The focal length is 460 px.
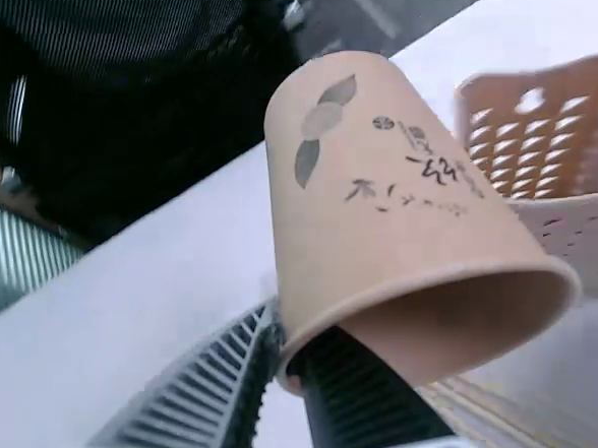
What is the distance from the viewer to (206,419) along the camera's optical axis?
3.64 inches

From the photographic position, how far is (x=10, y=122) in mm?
551

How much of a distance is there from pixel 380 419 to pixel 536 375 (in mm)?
252

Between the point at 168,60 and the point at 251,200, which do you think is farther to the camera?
the point at 168,60

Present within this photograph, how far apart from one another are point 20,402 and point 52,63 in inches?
14.39

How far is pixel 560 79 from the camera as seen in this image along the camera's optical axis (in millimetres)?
235

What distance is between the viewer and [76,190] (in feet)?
2.106

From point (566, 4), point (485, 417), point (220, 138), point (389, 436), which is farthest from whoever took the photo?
point (220, 138)

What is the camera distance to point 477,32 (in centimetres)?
39.6

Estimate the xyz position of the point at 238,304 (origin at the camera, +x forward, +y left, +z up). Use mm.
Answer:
(374, 49, -65)

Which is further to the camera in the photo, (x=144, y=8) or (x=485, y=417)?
(x=144, y=8)

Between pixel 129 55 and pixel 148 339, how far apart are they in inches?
14.11

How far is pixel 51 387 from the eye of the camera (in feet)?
1.301

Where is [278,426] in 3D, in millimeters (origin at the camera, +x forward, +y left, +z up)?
(329, 15, -144)

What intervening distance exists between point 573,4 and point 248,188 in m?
0.311

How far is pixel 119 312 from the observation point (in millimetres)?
404

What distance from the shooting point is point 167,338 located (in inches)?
14.99

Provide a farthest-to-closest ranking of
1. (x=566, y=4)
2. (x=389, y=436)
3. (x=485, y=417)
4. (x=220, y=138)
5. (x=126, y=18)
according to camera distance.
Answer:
(x=220, y=138), (x=126, y=18), (x=566, y=4), (x=485, y=417), (x=389, y=436)

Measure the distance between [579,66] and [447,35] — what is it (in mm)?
198

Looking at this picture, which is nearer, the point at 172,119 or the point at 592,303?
the point at 592,303

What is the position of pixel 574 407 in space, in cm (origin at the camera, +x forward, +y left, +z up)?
(28.7, -17.0, -11.4)

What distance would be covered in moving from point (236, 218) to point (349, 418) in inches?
12.42

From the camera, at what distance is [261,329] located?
121mm
